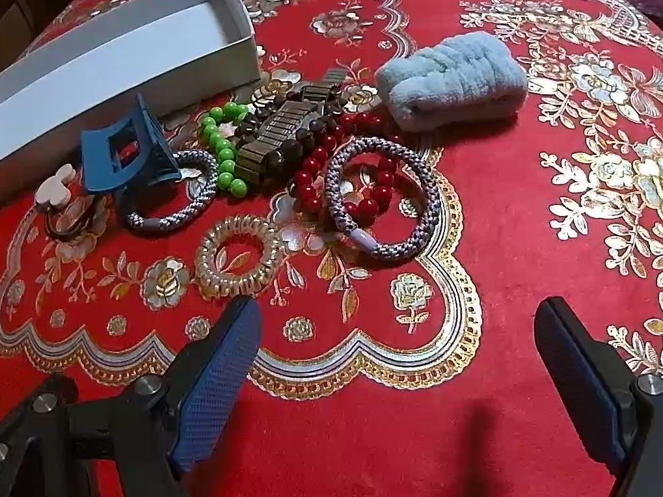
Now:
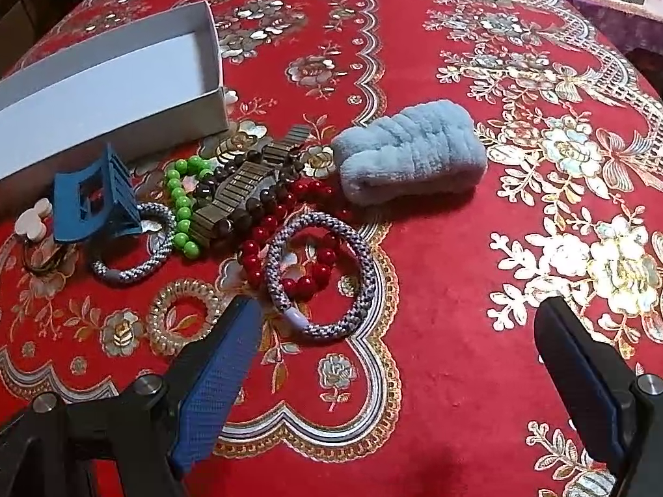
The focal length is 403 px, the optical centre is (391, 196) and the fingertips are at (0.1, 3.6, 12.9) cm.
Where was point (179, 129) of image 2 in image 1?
[208, 82]
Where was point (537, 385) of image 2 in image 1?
[612, 291]
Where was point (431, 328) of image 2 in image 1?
[499, 242]
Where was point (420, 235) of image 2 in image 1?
[473, 157]
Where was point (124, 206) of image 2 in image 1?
[163, 148]
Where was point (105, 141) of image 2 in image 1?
[134, 94]
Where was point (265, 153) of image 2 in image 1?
[306, 92]
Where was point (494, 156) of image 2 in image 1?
[529, 87]
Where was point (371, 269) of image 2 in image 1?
[434, 185]
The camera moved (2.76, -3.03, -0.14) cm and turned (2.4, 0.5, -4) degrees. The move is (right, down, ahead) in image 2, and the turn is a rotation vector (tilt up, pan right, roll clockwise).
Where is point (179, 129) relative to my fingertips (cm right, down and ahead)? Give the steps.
Match in image 1: (208, 82)
Lens distortion: too large to triangulate
Estimated depth ≈ 24.8 cm
Right of the camera ≈ -14.7 cm
Down from the camera ≈ -4.6 cm
From the fingertips = (right, down, depth) − fingertips = (-14.7, -4.6, 24.8) − (0.1, 3.6, 12.9) = (-14.8, -8.2, 11.9) cm
Between the fingers? no
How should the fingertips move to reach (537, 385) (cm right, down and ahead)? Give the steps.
Match in image 1: (612, 291)
Lens distortion: too large to triangulate
Estimated depth ≈ 16.1 cm
Right of the camera ≈ 6.7 cm
Down from the camera ≈ 8.6 cm
From the fingertips = (right, down, depth) − fingertips = (6.7, 8.6, 16.1) − (0.1, 3.6, 12.9) = (6.6, 5.0, 3.2) cm
Between the fingers? no
